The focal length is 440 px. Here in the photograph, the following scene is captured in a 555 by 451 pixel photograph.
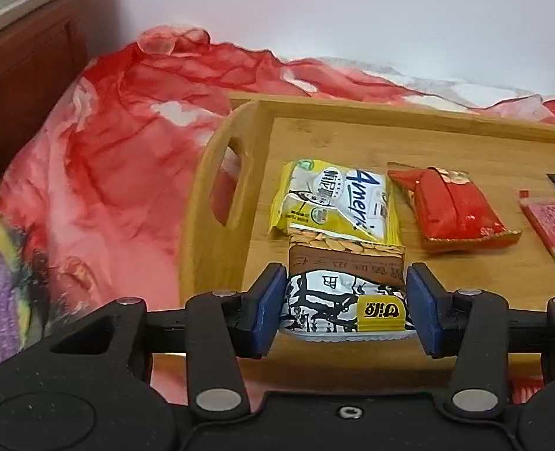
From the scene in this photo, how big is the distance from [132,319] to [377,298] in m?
0.08

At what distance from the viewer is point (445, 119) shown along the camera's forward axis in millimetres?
366

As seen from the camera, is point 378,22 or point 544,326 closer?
point 544,326

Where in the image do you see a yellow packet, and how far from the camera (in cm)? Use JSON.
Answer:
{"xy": [337, 203], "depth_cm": 26.9}

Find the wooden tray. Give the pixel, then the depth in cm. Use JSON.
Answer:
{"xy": [469, 126], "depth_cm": 36.8}

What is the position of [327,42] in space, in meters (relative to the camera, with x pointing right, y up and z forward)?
(0.066, 0.255, 0.571)

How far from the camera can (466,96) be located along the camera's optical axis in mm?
477

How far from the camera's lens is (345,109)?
371mm

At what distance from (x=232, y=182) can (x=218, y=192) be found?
0.66 inches

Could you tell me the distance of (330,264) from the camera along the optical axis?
15.1cm

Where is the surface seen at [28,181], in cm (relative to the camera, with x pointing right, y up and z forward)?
(-21.7, 3.0, 33.3)

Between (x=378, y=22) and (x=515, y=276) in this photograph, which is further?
(x=378, y=22)

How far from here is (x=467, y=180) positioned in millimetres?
261

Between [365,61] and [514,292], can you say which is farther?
[365,61]

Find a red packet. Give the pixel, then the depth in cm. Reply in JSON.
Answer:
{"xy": [455, 212], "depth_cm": 24.2}

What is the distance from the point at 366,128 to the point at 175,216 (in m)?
0.19

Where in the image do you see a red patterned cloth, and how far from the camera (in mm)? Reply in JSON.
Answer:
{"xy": [118, 149], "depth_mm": 363}

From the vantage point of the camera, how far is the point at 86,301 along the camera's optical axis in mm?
236

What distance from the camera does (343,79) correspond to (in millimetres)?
458

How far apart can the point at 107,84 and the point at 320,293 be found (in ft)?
1.41

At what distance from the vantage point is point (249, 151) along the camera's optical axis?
321 mm
